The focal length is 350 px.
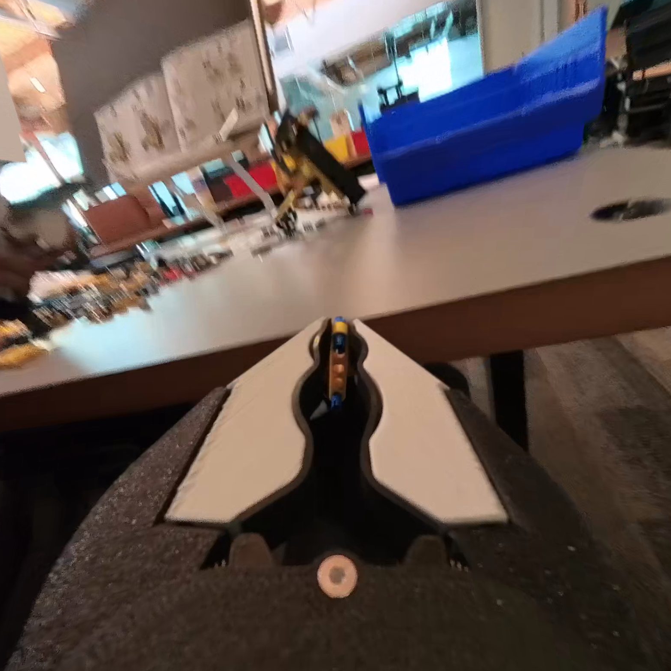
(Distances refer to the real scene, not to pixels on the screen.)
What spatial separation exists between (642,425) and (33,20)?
647.4cm

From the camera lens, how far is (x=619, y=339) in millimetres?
1164

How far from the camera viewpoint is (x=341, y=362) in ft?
0.417

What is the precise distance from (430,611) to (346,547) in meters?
0.160

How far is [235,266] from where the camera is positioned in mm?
389

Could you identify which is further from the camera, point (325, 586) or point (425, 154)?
point (425, 154)

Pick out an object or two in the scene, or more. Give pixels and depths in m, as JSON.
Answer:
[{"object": "bench", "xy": [514, 256], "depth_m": 0.170}, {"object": "thin yellow beam", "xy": [339, 366], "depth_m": 0.127}]

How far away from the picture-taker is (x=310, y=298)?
0.212 m

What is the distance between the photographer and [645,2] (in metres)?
2.990

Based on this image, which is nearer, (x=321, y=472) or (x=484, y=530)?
(x=484, y=530)

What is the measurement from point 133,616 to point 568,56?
1.689 feet

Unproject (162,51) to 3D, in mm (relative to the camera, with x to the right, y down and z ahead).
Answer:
(-275, -449, 593)

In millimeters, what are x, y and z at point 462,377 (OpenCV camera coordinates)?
(114, 39, 305)

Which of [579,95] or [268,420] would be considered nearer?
[268,420]

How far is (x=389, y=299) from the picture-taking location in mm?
172

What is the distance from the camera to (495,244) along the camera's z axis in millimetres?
195

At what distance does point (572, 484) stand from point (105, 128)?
4.027 feet

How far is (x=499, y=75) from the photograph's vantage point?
0.535 m
